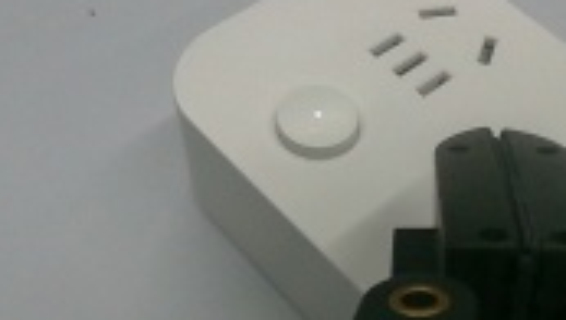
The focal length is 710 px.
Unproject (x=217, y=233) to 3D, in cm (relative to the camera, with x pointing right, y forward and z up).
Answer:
(-1.3, 15.3, -1.5)

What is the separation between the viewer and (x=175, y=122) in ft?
0.56

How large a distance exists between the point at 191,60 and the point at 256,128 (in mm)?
20

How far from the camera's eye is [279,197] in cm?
12.0

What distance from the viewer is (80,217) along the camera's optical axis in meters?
0.16

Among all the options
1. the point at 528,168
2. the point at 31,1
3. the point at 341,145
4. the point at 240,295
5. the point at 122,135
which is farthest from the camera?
the point at 31,1

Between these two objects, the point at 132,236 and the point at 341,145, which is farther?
the point at 132,236

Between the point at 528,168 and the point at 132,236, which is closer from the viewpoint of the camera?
the point at 528,168

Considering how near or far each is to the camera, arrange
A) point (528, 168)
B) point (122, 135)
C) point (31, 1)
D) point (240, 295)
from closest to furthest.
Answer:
point (528, 168) → point (240, 295) → point (122, 135) → point (31, 1)

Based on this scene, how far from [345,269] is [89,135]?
0.270ft

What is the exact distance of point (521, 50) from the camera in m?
0.14

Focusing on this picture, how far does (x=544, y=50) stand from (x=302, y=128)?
0.05 metres

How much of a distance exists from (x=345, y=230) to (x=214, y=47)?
0.05 metres

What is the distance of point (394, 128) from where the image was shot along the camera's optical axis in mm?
127

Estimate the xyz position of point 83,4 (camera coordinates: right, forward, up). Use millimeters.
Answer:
(-48, 198, 38)

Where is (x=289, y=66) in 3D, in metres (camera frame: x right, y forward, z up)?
(0.002, 0.138, 0.017)

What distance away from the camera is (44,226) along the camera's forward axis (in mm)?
158

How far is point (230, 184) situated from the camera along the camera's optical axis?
0.13m

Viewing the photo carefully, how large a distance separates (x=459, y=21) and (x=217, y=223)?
0.212ft

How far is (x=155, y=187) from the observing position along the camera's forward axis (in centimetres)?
16.2

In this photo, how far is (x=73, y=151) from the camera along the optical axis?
0.556 ft

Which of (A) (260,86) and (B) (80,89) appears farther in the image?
(B) (80,89)

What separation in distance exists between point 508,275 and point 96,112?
0.12 meters
